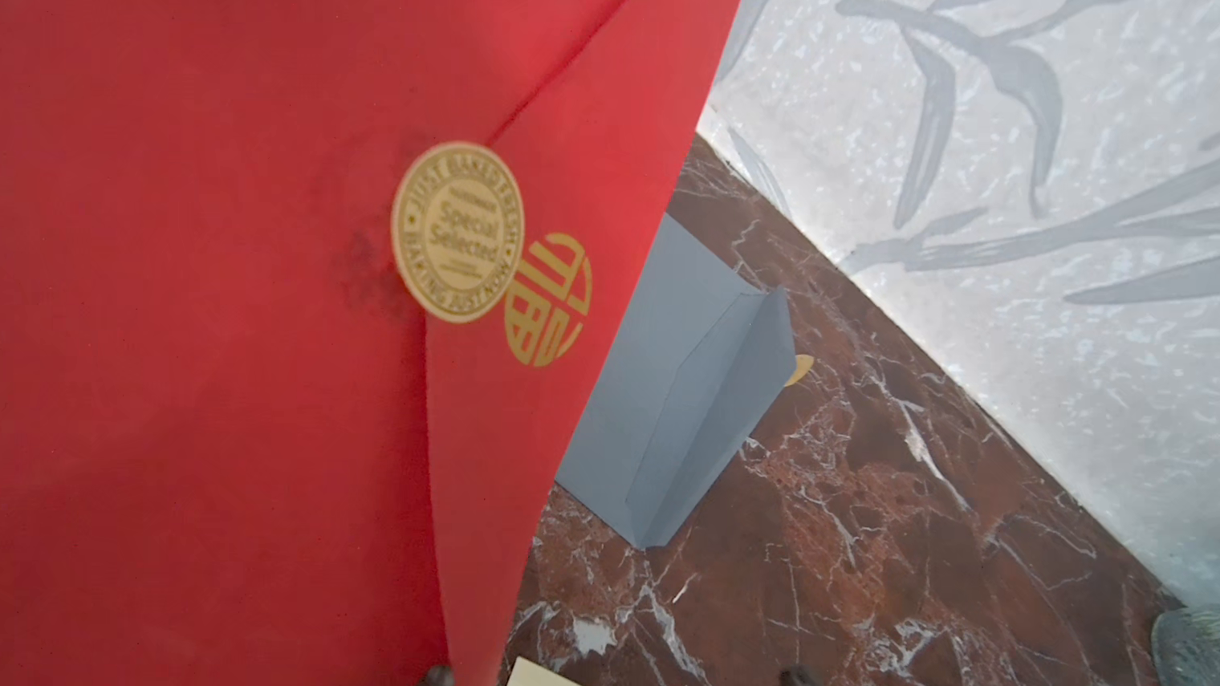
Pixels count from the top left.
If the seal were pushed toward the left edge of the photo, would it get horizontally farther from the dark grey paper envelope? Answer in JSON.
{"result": "yes"}

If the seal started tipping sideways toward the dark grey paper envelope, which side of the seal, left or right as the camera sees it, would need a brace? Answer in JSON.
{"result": "right"}

